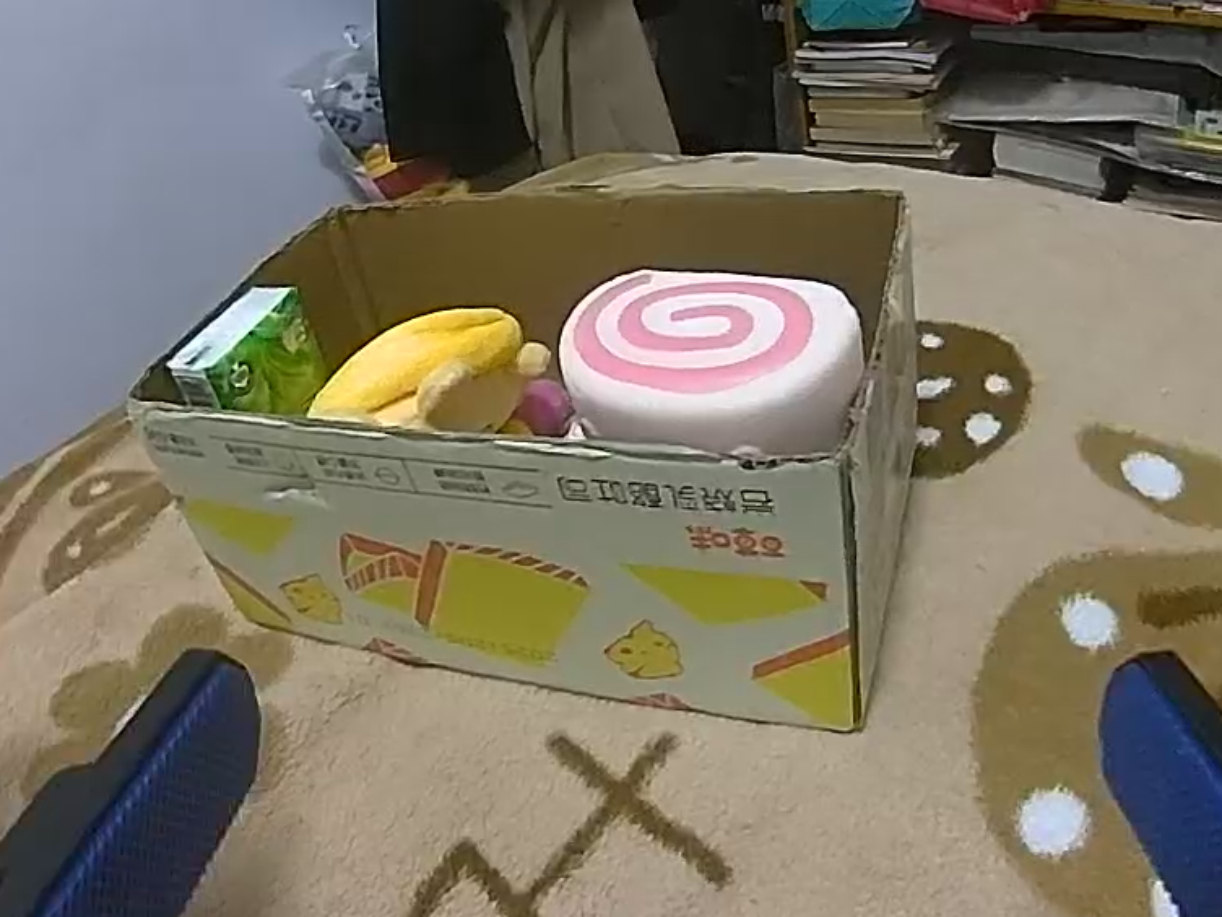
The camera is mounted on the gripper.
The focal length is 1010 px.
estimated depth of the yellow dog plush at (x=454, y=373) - 29.5 centimetres
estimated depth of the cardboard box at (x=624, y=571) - 27.3 centimetres
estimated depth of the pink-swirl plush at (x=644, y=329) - 26.1 centimetres
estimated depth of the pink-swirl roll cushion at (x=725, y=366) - 24.2 centimetres
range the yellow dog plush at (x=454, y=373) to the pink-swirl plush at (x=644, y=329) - 6.8 centimetres
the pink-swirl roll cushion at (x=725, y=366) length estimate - 7.8 centimetres
